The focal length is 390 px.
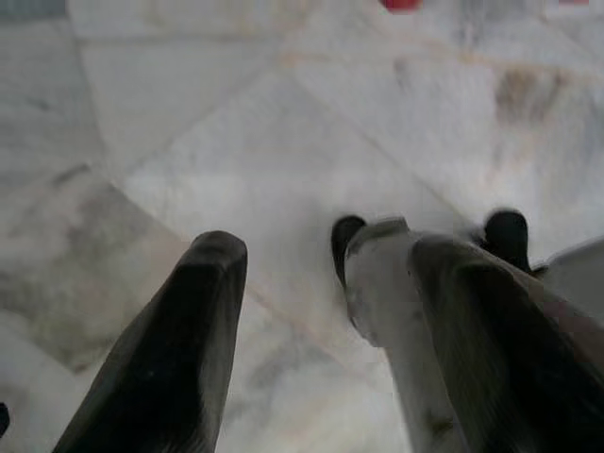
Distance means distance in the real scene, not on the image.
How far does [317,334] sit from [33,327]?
1.567ft

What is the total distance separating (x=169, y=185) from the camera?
622mm

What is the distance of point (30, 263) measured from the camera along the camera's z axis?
63.3 centimetres

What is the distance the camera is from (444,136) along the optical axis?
2.033 feet

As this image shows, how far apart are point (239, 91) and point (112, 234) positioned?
311 millimetres

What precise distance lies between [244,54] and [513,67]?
0.43 m

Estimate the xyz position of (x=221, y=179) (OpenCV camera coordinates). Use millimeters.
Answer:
(-140, -75, 621)

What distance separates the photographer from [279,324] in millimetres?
633

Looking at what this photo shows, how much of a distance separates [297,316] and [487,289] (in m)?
0.58

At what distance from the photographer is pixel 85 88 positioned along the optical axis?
2.008 feet

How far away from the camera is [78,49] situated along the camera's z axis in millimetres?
609

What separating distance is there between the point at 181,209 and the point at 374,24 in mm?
425

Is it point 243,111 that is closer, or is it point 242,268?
point 242,268

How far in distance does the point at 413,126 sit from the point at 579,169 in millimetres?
280

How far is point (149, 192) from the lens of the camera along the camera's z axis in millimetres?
623

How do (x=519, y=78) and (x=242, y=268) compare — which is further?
(x=519, y=78)

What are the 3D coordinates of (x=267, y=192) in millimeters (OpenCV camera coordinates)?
(-65, -53, 623)

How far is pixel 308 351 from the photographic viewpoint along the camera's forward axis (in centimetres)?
63.6

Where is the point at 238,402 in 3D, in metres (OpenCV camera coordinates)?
(-0.117, 0.296, 0.645)

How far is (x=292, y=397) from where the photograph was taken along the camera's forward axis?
643 millimetres
